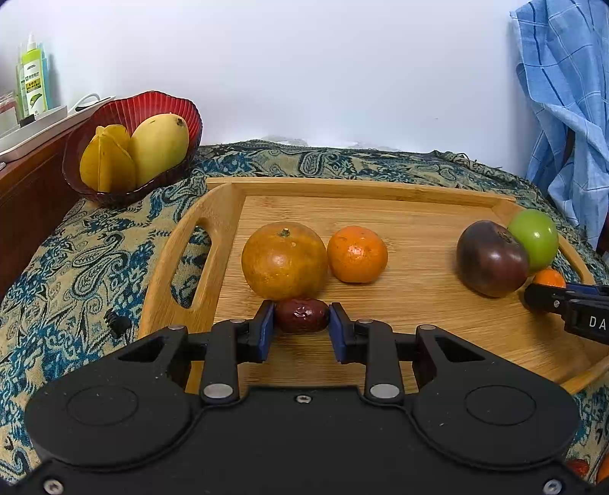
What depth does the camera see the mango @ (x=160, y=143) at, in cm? 29.1 cm.
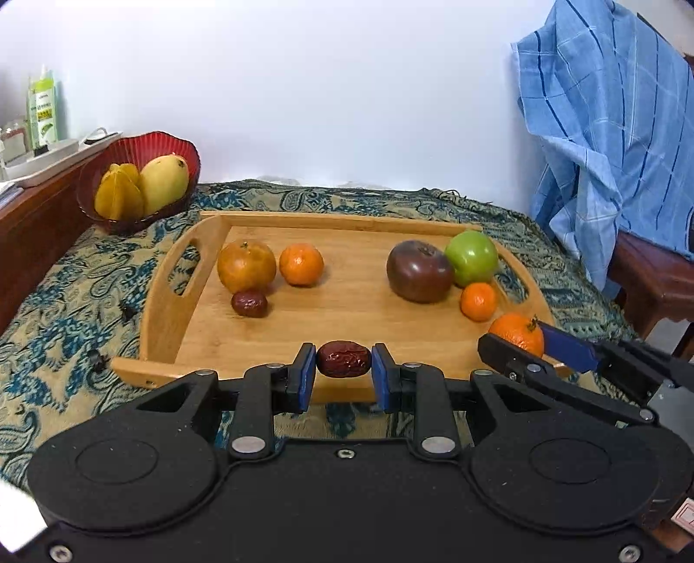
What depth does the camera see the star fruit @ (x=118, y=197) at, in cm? 34.8 cm.
